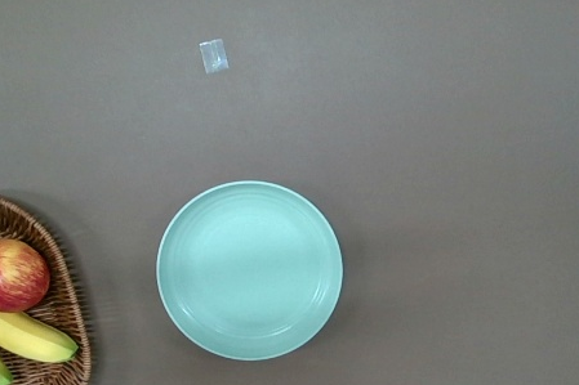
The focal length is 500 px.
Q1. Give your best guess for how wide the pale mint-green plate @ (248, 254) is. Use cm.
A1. 19.7 centimetres

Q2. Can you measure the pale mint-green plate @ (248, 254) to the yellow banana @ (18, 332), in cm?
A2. 25.4 centimetres

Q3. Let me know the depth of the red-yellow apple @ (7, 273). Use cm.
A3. 48.2 centimetres

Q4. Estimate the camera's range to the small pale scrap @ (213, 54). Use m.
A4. 0.507 metres

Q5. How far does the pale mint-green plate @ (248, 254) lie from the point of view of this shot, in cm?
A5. 55.1 centimetres

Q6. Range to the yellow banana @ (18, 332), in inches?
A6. 20.4 inches

